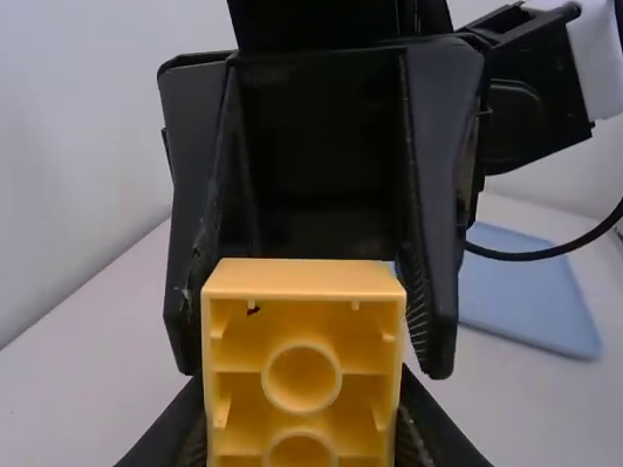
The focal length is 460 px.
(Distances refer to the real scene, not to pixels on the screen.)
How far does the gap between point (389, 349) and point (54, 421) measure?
374 mm

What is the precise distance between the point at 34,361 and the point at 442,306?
431 millimetres

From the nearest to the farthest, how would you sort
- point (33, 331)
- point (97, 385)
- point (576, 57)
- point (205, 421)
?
point (205, 421) → point (576, 57) → point (97, 385) → point (33, 331)

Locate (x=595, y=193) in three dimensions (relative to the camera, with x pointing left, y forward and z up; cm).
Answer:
(-52.6, 85.5, 7.4)

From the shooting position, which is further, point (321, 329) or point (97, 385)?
point (97, 385)

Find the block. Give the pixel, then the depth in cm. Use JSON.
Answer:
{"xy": [302, 379], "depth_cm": 7.6}

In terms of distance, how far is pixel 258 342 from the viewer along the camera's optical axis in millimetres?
74

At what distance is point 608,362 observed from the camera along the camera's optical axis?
52.6 cm

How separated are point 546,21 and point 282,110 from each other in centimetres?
13.4

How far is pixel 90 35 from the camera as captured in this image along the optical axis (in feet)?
1.367

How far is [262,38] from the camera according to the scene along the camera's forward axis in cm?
13.8

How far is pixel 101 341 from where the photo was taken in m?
0.431

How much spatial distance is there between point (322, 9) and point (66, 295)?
1.538ft

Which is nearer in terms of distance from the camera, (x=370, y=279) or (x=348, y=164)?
(x=370, y=279)

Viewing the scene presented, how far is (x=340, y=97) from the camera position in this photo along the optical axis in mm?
131

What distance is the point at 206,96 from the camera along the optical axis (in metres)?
0.113

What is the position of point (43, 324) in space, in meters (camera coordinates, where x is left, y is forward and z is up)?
(0.260, 0.436, -0.089)

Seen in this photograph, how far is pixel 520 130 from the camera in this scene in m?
0.199
